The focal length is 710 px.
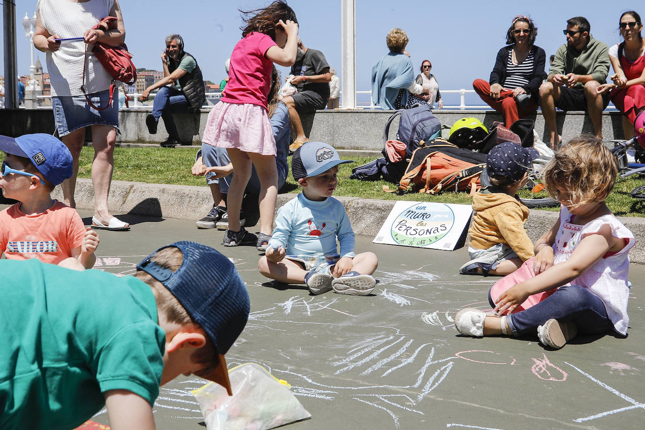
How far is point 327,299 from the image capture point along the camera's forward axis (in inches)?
158

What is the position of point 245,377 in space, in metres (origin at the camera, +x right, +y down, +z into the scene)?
(-0.25, 0.53, 2.34)

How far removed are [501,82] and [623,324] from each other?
506 centimetres

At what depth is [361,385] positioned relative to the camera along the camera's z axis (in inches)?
105

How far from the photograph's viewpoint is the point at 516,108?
7.76m

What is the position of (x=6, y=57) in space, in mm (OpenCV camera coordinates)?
(-5644, -2815, 12592)

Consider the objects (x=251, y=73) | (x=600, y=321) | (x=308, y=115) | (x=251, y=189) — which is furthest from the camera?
(x=308, y=115)

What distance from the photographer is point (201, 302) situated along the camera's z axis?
1.40m

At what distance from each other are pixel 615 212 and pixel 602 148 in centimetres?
236

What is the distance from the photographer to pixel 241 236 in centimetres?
551

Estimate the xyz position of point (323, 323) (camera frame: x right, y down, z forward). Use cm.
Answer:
(1, 53, 351)

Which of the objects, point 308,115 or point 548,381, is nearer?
point 548,381

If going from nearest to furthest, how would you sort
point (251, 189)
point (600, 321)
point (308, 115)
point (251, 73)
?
1. point (600, 321)
2. point (251, 73)
3. point (251, 189)
4. point (308, 115)

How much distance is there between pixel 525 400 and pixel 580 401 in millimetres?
190

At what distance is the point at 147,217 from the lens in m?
6.81

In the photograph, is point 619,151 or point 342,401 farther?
point 619,151

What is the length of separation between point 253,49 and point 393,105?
501 cm

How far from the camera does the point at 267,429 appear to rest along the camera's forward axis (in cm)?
229

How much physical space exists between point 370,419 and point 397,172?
16.0 ft

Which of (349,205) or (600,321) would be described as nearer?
(600,321)

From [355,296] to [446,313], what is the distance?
577 mm

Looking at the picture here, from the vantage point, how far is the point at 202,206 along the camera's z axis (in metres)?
6.66

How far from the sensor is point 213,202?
21.5 feet
